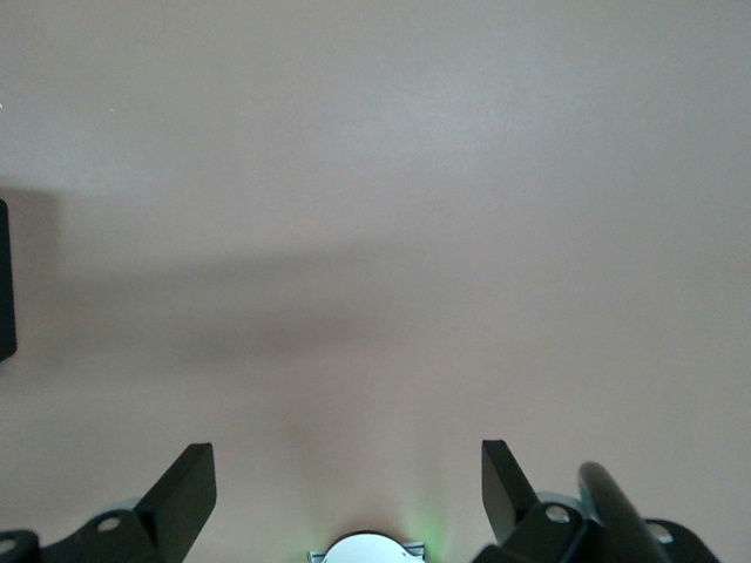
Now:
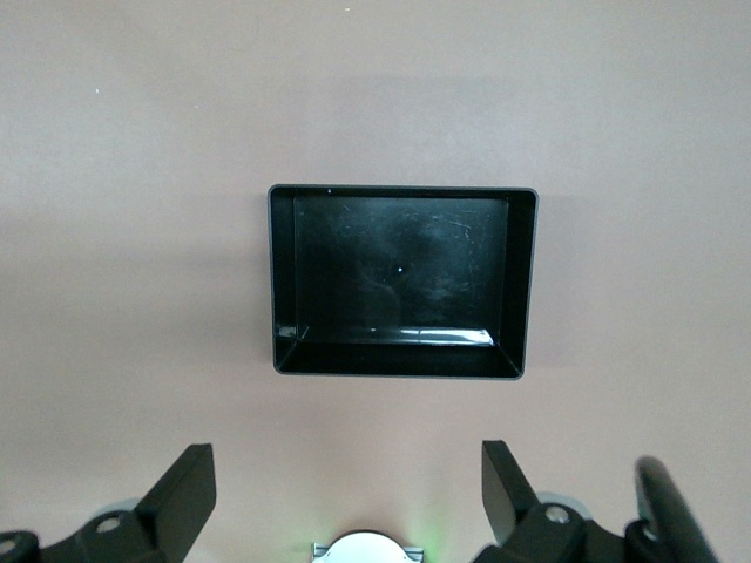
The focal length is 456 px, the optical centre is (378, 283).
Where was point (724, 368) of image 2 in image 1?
[708, 315]
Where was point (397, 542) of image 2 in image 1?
[395, 539]
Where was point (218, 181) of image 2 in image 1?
[150, 187]
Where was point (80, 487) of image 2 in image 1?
[57, 529]
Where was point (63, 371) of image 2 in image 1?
[19, 410]
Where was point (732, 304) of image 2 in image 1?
[709, 246]
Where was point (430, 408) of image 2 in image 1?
[409, 397]
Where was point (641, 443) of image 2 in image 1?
[633, 404]
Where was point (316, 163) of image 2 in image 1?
[250, 155]
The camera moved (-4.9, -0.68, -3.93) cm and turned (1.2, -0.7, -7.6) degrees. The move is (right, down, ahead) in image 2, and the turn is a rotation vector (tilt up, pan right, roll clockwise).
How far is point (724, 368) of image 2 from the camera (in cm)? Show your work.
Match in image 1: (708, 315)
Lens distortion: small
Corrected for the turn = (708, 315) rotated by (-1.2, 0.7, 7.6) degrees = (710, 369)
Disparity in x = 710 - 724 = -14 px
Pixels from centre = 710 - 378 = 332 px
Depth = (focal length * move right - pixels from centre * move ahead) / disparity = (456 * (-4.9) - 332 * (-3.93)) / (-14) = (-2234.4 - (-1304.76)) / (-14) = -929.64 / (-14) = 66.4 cm
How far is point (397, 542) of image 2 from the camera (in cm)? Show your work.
Match in image 1: (395, 539)
Lens distortion: small
Corrected for the turn = (395, 539) rotated by (-1.2, 0.7, 7.6) degrees = (366, 552)
Disparity in x = 366 - 397 = -31 px
Pixels from centre = 366 - 378 = -12 px
Depth = (focal length * move right - pixels from centre * move ahead) / disparity = (456 * (-4.9) - (-12) * (-3.93)) / (-31) = (-2234.4 - 47.16) / (-31) = -2281.56 / (-31) = 73.6 cm
